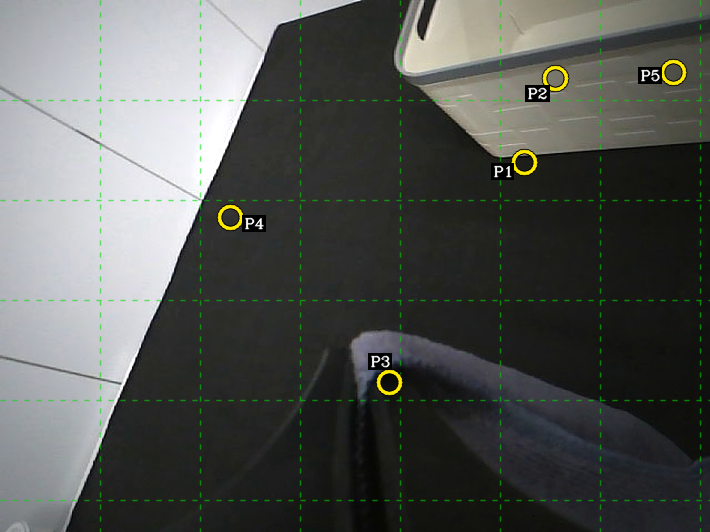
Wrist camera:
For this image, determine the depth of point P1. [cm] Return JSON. {"answer_cm": 70.1}
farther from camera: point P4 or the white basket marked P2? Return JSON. {"answer": "point P4"}
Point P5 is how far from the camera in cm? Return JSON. {"answer_cm": 48.6}
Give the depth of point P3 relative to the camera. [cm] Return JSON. {"answer_cm": 9.8}
